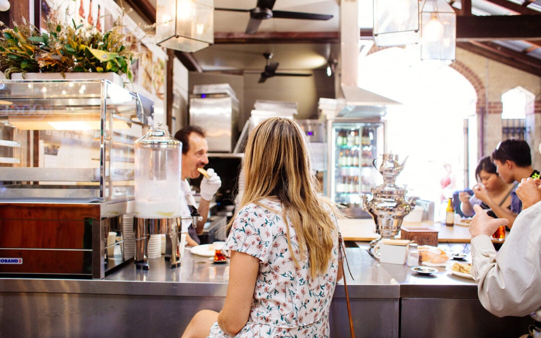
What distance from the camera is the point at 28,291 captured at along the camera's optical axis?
1880 millimetres

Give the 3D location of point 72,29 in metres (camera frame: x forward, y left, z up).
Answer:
(2.02, 0.99, 0.70)

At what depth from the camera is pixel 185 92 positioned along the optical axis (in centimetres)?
668

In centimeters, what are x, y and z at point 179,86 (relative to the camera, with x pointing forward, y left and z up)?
(623, 139, 127)

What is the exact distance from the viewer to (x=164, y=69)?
5.22m

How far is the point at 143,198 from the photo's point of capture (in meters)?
2.10

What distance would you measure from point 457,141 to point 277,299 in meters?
8.38

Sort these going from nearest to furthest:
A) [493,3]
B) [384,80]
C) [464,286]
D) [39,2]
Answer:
[464,286] < [39,2] < [493,3] < [384,80]

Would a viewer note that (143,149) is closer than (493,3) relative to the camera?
Yes

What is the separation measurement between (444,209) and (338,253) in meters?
6.52

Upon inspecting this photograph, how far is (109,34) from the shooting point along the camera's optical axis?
6.87 feet

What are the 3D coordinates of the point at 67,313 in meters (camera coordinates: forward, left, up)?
(1.87, 0.94, -0.66)

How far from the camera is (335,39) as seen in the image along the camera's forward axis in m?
6.12

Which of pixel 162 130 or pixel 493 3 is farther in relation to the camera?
pixel 493 3

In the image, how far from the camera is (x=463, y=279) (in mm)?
1978

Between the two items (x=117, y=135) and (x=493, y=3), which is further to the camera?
(x=493, y=3)

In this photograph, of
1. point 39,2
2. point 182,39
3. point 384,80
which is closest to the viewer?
point 39,2

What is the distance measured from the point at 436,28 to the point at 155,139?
2.56m

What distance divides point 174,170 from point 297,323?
1187 mm

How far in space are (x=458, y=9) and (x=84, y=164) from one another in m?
6.20

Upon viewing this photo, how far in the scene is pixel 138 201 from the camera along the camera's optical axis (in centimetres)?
209

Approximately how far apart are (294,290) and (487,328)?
108cm

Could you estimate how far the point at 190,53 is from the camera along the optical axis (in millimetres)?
6512
